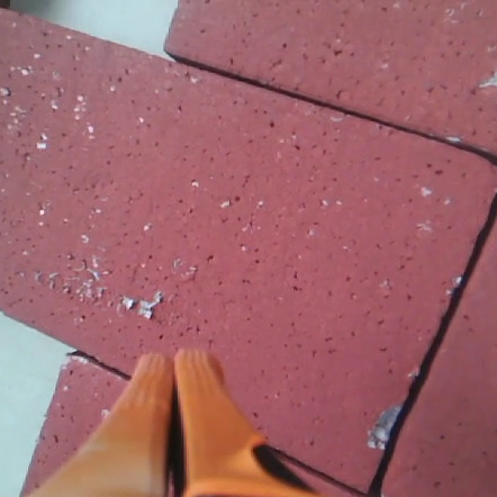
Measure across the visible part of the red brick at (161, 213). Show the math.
True size ≈ 11.7 cm
Edge pixels: (101, 358), (220, 76)
Apparent size = √((220 − 101)² + (358 − 76)²) = 306 px
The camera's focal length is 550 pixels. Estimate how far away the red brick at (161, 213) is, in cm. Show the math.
Depth = focal length × true size ÷ apparent size = 550 × 11.7 ÷ 306 = 21.0 cm
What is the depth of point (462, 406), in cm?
18.0
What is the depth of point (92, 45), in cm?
21.7
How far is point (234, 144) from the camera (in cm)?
20.1
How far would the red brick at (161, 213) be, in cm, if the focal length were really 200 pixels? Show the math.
Depth = focal length × true size ÷ apparent size = 200 × 11.7 ÷ 306 = 7.6 cm
